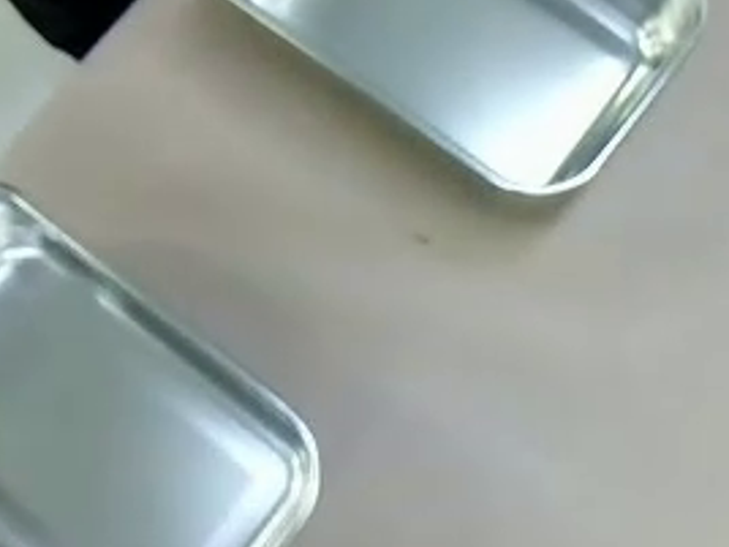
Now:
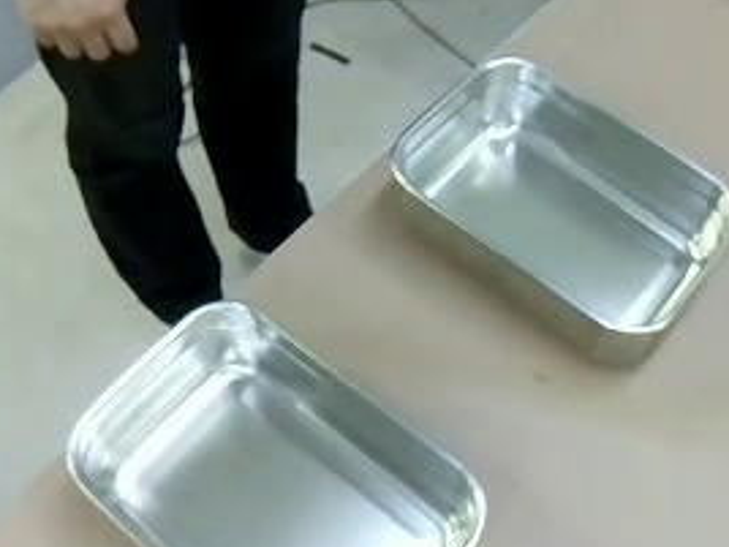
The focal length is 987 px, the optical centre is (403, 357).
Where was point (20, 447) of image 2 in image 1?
out of view
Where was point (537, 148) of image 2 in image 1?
out of view
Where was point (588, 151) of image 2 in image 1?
out of view
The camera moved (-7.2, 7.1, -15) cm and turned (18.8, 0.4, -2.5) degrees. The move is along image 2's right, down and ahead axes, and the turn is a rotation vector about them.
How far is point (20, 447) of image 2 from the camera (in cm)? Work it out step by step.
In image 1: out of view, so can't triangulate
Depth by eye ≈ 149.2 cm
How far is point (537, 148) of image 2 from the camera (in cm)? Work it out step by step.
In image 1: out of view, so can't triangulate
Depth by eye ≈ 62.0 cm
